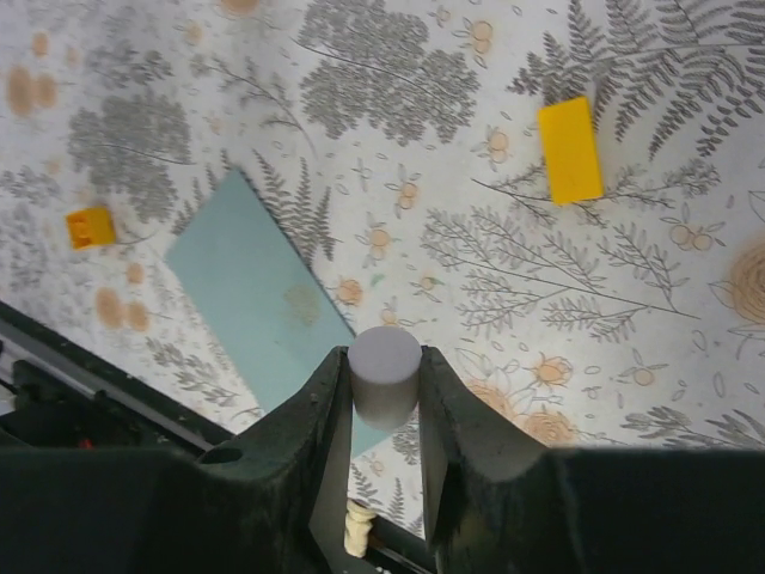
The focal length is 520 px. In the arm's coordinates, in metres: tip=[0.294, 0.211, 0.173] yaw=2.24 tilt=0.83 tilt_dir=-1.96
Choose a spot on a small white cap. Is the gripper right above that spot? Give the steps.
Small white cap: pixel (385, 352)
Where the gripper would land: (527, 277)
Error right in the image ~ 0.007 m, after correcting for the viewing angle (in raw pixels, the point is left of the landing spot)
Error up in the image ~ 0.006 m, after correcting for the viewing angle (in raw pixels, the point is below the landing spot)
Image right, in the arm's axes = (cos(yaw), sin(yaw)) = (cos(2.24), sin(2.24)) = (-0.620, 0.784)
Image up, in the arm's axes = (-sin(yaw), cos(yaw)) = (-0.784, -0.620)
Move = error right * image right + error up * image up = 0.007 * (-0.620, 0.784) + 0.006 * (-0.784, -0.620) = (-0.009, 0.002) m
Goal = tip + move = (0.294, 0.211) + (-0.009, 0.002) = (0.285, 0.213) m
Distance to move = sqrt((-0.009)**2 + 0.002**2) = 0.009 m
Lined up (within 0.02 m)? 0.009 < 0.02, so yes
